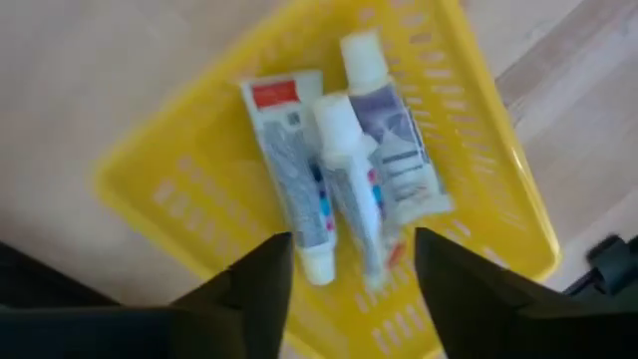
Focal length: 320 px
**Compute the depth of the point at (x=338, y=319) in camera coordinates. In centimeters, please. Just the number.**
17.9

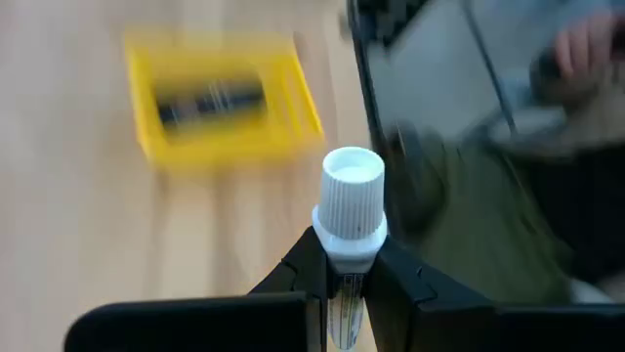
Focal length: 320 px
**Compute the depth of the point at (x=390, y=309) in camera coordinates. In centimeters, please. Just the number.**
7.2

